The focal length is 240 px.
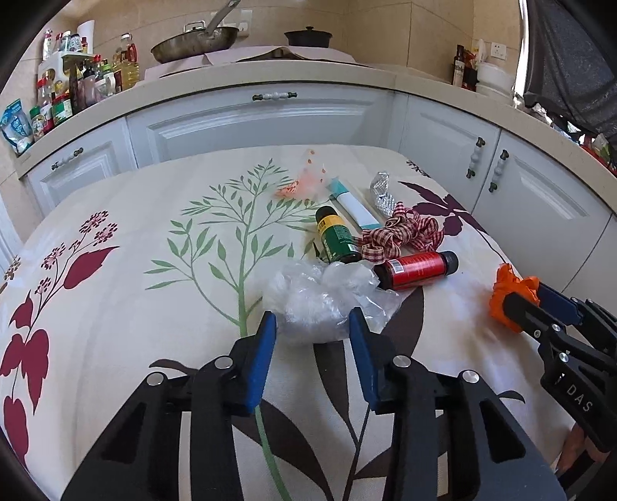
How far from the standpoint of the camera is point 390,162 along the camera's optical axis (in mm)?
353

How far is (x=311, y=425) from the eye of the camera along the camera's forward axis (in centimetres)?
9.7

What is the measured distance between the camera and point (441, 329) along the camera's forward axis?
0.138m

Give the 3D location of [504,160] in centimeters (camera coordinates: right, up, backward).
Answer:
(44.7, 22.7, -37.6)

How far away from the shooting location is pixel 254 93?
477mm

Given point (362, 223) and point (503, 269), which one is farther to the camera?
point (362, 223)

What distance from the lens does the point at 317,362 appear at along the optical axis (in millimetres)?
124

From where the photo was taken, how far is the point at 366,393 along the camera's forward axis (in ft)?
0.242

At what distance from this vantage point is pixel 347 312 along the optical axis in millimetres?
118

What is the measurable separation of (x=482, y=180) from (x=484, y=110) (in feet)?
0.611

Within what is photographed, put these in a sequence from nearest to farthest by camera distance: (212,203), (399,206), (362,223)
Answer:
(399,206)
(362,223)
(212,203)

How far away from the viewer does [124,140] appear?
0.388 meters

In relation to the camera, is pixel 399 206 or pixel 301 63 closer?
pixel 399 206

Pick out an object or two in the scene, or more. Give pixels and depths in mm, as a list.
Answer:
- small orange-spotted wrapper (304, 180): 251 mm

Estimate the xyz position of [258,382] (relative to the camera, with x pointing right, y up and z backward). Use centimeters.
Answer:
(-2.0, -4.6, -7.7)

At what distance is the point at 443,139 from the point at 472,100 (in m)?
0.167

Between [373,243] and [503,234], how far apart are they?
20.84 inches

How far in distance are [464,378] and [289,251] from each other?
0.498 ft
